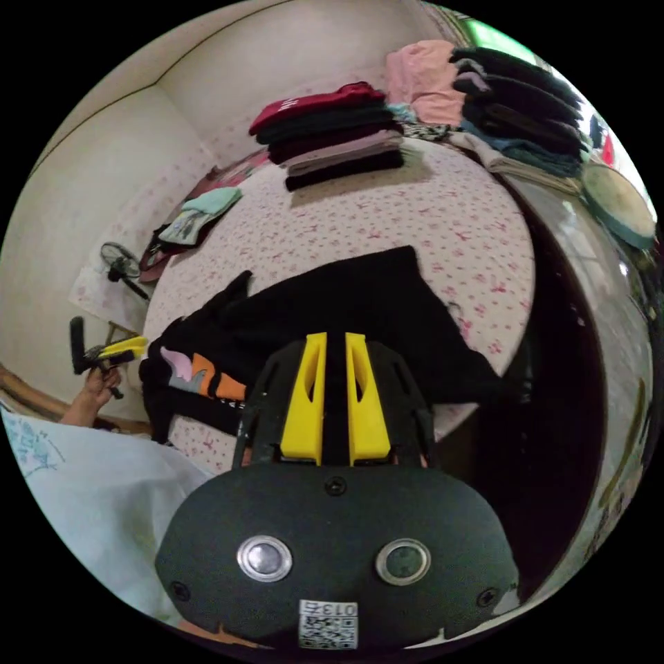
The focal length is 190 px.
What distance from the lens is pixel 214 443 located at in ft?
0.824

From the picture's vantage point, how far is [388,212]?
1.009 ft

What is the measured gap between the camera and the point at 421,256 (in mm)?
251

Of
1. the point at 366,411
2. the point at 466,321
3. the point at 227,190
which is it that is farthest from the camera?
the point at 227,190

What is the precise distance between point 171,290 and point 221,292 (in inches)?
15.04

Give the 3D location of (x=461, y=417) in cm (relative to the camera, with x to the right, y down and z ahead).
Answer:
(13.5, 8.2, 16.4)

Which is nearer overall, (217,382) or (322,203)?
(217,382)

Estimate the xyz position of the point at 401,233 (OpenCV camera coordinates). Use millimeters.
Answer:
(116, -169, 279)

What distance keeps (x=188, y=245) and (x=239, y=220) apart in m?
0.223

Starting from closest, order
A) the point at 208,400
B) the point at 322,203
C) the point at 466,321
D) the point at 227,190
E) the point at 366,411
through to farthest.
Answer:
the point at 366,411 < the point at 466,321 < the point at 208,400 < the point at 322,203 < the point at 227,190

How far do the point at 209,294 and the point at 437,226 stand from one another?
0.493 meters

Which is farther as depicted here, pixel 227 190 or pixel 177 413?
pixel 227 190

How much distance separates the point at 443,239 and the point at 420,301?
0.130 meters

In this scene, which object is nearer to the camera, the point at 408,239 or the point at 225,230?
the point at 408,239

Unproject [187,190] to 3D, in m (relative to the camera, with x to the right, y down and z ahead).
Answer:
(-1.755, -1.789, 1.562)

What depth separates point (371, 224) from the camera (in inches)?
12.14

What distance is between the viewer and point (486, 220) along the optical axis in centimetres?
23.5

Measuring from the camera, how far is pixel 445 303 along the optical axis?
216 millimetres

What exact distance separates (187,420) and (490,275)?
1.822ft

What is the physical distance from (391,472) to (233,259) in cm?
50.9

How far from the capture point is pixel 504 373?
0.164 m

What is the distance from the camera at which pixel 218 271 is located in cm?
43.0

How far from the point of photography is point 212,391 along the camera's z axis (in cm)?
27.8
